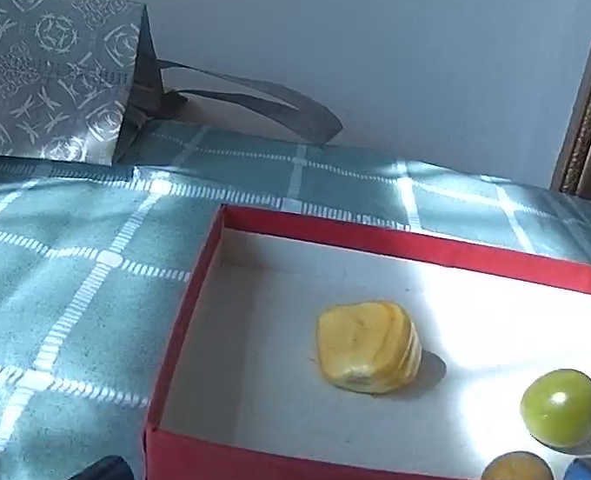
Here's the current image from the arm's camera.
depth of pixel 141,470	21.2 cm
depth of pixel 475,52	69.2 cm
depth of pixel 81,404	23.7 cm
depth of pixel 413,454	23.9 cm
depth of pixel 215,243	33.1 cm
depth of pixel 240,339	29.0 cm
